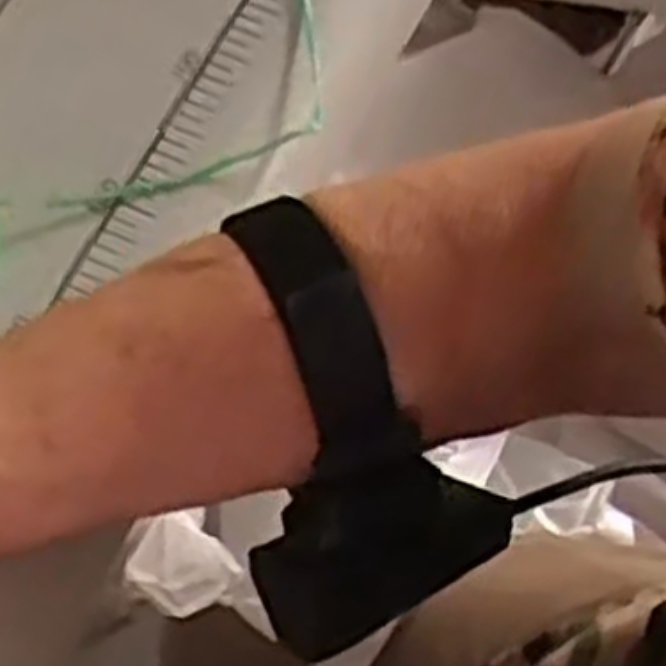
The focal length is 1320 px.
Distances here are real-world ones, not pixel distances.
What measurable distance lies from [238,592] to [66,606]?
0.207 m

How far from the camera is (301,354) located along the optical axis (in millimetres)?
326

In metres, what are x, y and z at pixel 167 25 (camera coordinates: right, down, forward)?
(-0.051, -0.093, 0.414)

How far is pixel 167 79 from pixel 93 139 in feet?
0.098

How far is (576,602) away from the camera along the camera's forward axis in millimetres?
514

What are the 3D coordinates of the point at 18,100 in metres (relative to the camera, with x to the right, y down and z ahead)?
(-0.093, -0.068, 0.395)

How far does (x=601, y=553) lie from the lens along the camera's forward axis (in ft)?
1.766

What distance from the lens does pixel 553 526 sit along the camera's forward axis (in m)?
0.607

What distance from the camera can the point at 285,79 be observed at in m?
0.400

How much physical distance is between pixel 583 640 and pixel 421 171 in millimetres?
215

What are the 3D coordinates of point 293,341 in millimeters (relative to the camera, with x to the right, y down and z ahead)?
(-10, 2, 325)

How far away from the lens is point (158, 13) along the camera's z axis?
41.7cm

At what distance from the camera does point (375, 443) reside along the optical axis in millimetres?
339

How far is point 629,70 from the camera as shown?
739mm

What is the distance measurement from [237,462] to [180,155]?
0.106 metres

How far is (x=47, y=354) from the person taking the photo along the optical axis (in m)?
0.314
